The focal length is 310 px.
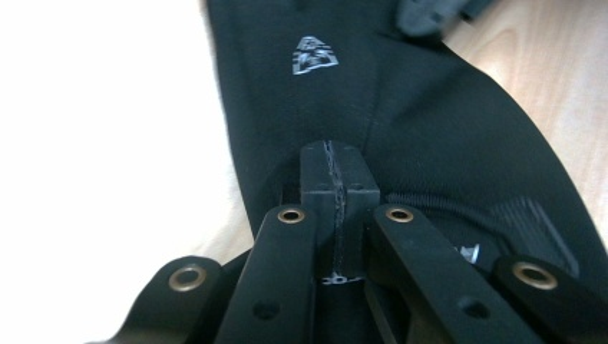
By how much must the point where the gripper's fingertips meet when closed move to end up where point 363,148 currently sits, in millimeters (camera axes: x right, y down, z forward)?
(12, -15, 6)

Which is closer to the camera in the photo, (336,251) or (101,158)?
(336,251)

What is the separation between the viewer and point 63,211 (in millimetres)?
105

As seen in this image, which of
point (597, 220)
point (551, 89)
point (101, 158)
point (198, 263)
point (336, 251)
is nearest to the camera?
point (198, 263)

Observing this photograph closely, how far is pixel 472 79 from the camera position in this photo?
0.132 metres

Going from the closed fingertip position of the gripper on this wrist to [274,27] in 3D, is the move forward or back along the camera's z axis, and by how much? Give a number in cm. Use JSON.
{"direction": "forward", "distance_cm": 2.4}

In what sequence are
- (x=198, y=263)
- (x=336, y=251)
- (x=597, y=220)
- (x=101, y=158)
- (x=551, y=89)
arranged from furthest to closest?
(x=551, y=89)
(x=597, y=220)
(x=101, y=158)
(x=336, y=251)
(x=198, y=263)

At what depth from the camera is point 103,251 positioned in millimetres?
103

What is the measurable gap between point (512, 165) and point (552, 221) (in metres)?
0.024

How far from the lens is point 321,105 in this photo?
12.3 centimetres

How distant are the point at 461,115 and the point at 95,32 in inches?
6.13

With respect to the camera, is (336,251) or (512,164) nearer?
(336,251)

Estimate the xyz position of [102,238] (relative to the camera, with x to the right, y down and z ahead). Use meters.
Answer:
(-0.068, 0.023, 0.104)

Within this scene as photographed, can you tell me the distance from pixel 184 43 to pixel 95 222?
0.264ft

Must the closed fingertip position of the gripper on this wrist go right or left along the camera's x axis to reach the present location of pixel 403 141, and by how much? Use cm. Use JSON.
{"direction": "right", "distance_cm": 2.9}

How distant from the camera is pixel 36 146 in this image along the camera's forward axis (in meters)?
0.109

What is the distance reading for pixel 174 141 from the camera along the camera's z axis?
0.120m

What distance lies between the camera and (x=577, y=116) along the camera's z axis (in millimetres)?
153

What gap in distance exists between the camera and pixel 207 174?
0.380 feet

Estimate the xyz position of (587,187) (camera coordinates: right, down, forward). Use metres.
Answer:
(0.129, 0.007, 0.139)

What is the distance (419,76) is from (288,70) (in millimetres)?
53

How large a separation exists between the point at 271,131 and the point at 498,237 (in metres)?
0.088

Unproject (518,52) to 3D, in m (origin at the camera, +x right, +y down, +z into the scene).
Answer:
(0.114, -0.063, 0.163)

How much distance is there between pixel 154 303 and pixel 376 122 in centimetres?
9.7

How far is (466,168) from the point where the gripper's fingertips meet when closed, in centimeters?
5.3

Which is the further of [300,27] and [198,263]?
[300,27]

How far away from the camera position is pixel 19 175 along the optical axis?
4.16 inches
